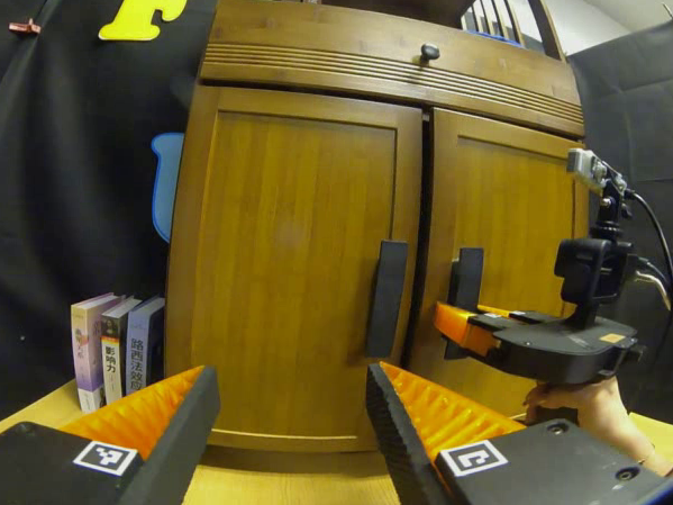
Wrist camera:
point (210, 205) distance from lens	37.9 cm
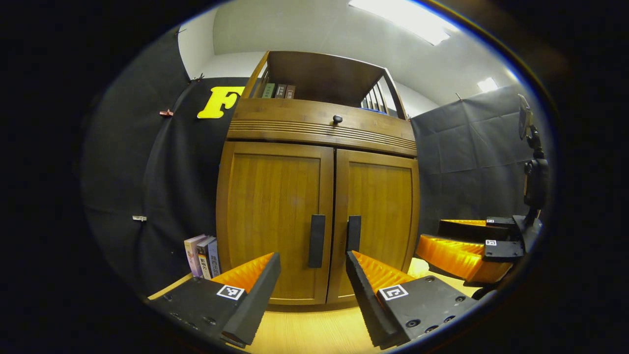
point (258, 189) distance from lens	35.4 cm
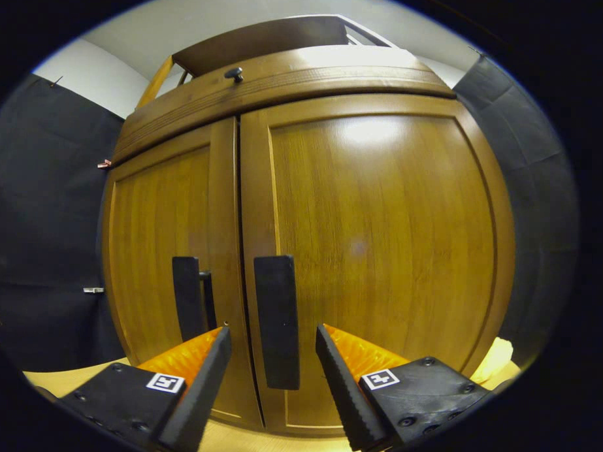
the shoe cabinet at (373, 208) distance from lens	16.7 cm
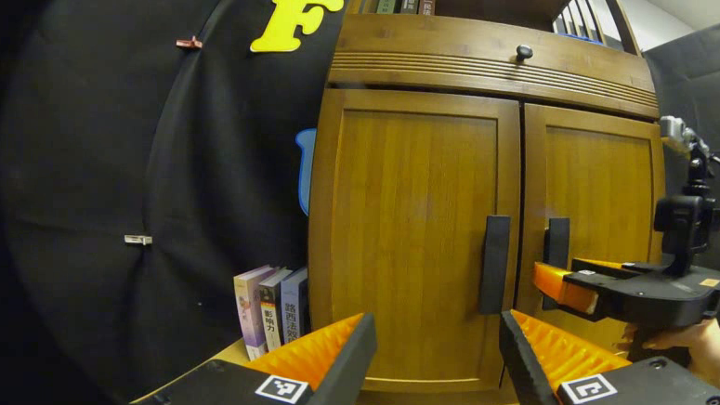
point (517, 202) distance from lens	36.7 cm
